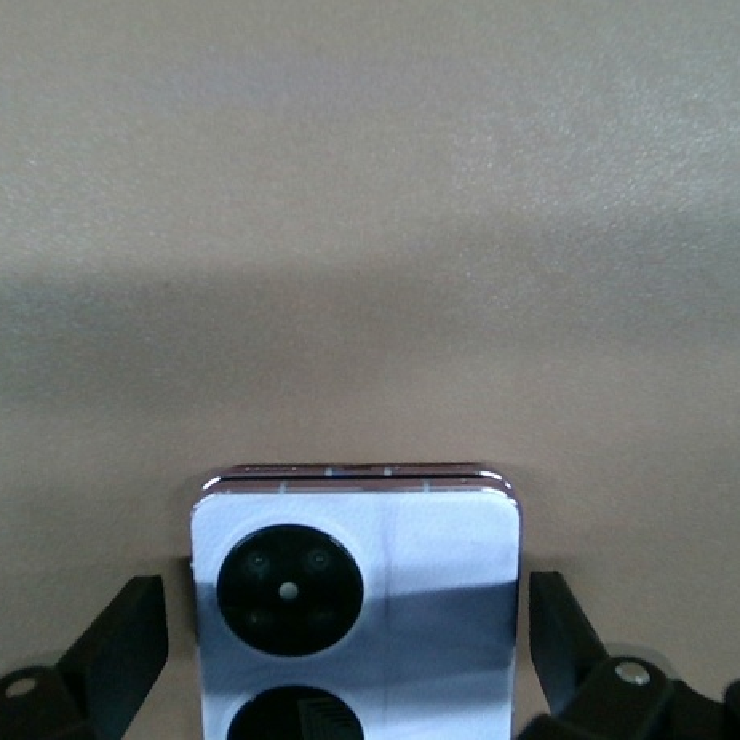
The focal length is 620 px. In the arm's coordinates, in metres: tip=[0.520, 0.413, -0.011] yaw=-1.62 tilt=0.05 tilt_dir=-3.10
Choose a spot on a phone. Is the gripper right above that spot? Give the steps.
Phone: pixel (358, 584)
Going straight down, the gripper lands at: (348, 584)
Gap right in the image ~ 0.003 m
Gap up in the image ~ 0.015 m
Image right, in the arm's axes = (cos(yaw), sin(yaw)) = (cos(-1.62), sin(-1.62)) = (-0.049, -0.999)
Image up, in the arm's axes = (-sin(yaw), cos(yaw)) = (0.999, -0.049)
Move = gap right * image right + gap up * image up = 0.003 * (-0.049, -0.999) + 0.015 * (0.999, -0.049) = (0.015, -0.004) m
Target = tip + move = (0.520, 0.413) + (0.015, -0.004) = (0.535, 0.409) m
Distance to move = sqrt(0.015**2 + (-0.004)**2) = 0.016 m
Lined up (within 0.02 m)? 0.016 < 0.02, so yes
